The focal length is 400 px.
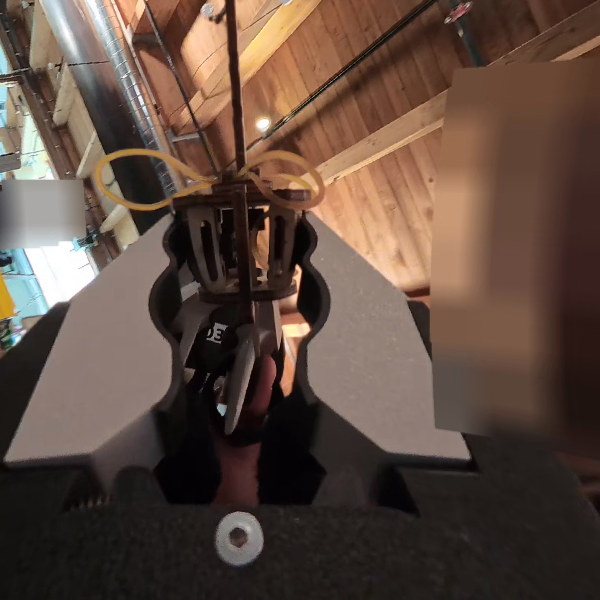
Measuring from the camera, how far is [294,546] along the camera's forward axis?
0.05 metres

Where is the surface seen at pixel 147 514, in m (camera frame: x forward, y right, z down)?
(0.053, -0.020, 0.027)

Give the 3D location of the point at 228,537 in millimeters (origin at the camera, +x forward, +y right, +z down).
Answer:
(54, -10, 30)

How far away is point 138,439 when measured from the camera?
0.219ft

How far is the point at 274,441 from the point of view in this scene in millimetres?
208

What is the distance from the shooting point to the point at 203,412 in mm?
225

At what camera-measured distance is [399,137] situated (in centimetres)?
251.9

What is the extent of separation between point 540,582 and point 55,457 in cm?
6.7

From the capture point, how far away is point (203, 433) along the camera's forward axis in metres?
0.21

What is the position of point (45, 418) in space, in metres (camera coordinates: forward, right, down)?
(0.065, -0.043, 0.020)

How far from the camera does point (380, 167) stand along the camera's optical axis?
3126 millimetres

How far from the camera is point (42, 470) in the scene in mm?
59

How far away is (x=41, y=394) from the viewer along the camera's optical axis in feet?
0.23
